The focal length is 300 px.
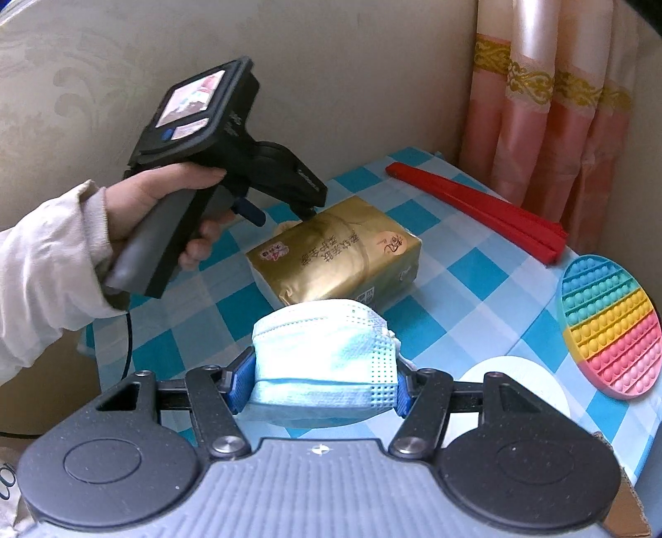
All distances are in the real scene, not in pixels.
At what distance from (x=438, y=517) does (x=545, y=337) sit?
31.0 cm

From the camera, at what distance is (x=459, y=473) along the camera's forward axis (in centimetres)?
4.4

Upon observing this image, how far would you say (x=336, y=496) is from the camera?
4.2cm

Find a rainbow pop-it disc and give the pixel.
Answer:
[608, 327]

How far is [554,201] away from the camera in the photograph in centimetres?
46.0

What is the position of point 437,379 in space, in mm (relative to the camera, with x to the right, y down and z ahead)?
(37, 30, 88)

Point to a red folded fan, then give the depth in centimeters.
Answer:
(476, 211), 36.1 centimeters

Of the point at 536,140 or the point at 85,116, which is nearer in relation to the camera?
the point at 85,116

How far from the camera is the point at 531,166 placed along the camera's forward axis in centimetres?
38.8

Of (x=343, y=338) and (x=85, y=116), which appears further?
(x=85, y=116)

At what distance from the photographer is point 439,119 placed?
0.488 metres

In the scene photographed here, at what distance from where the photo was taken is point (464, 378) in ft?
0.582

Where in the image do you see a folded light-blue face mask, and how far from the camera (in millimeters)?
(323, 356), 110 millimeters

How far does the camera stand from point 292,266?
261 millimetres

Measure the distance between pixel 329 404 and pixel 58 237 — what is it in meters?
0.173

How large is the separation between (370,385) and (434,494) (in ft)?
0.220

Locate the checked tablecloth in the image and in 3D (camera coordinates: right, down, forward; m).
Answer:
(476, 298), at (0.164, 0.015, 0.296)

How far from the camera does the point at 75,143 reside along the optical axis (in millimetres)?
211

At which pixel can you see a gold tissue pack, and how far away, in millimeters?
(335,253), 265 millimeters

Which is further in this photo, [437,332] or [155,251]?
[437,332]

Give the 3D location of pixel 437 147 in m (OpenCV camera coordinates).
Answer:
(0.232, -0.273, 0.538)

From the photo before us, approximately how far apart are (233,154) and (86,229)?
0.115 metres
